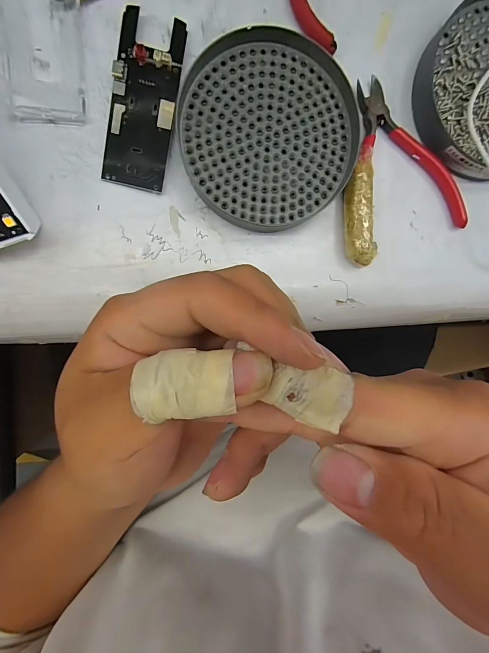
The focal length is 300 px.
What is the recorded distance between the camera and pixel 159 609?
176 mm

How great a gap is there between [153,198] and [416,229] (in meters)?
0.19

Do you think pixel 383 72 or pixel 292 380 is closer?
pixel 292 380

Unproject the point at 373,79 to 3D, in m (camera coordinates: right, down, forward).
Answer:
(0.088, -0.169, 0.205)

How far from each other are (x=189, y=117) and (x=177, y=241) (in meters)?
0.08

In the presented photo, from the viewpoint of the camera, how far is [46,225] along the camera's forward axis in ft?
0.64

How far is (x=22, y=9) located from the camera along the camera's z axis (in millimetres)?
181

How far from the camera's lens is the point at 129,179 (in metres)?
0.20

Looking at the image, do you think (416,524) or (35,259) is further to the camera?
(35,259)

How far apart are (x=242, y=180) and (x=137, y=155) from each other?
6.9 centimetres

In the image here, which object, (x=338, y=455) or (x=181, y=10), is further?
(x=181, y=10)

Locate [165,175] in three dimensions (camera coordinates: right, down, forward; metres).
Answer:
(-0.052, -0.100, 0.200)

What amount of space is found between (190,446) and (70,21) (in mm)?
258

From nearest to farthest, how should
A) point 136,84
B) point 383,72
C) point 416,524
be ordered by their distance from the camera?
point 416,524 < point 136,84 < point 383,72

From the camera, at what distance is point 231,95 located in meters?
0.19

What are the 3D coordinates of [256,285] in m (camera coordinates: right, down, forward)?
(0.004, -0.015, 0.107)

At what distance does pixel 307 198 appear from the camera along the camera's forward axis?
202mm

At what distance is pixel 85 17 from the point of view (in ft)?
0.60

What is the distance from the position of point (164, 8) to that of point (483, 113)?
221 mm

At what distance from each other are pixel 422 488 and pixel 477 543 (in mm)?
17

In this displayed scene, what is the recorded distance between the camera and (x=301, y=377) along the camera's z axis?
0.09 metres

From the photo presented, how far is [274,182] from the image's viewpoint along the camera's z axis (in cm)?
19.9

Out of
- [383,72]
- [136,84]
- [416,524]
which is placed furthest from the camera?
[383,72]
